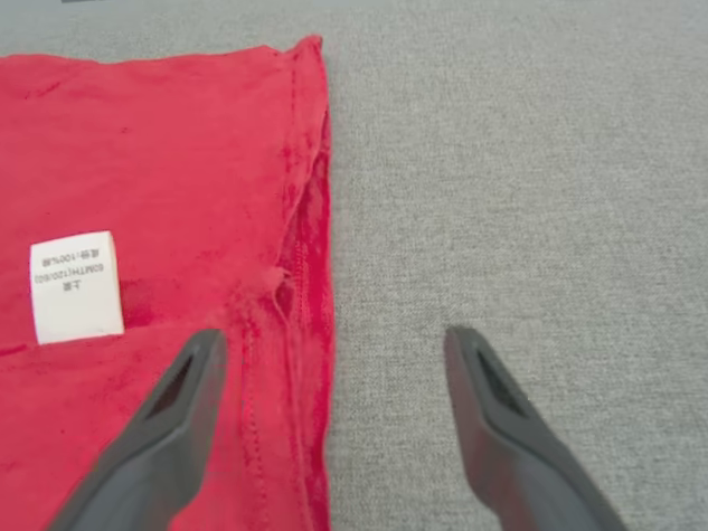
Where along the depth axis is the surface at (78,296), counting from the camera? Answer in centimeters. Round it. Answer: 16 centimeters
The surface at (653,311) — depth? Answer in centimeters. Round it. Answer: 19 centimeters
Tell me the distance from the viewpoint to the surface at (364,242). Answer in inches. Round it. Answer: 8 inches
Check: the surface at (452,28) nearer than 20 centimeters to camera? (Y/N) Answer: N
